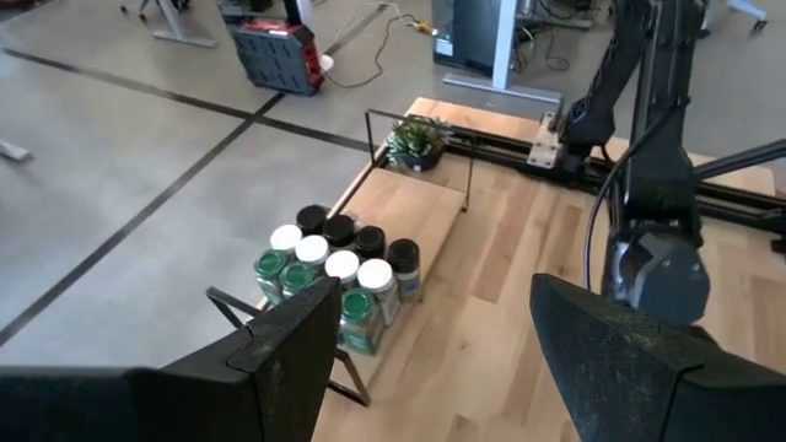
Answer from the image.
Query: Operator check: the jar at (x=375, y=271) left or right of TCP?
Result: Looks like left.
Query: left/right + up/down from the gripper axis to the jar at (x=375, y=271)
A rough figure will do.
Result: The gripper should go 4 cm to the left and 18 cm down.
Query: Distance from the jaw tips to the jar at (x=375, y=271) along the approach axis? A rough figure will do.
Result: About 36 cm.
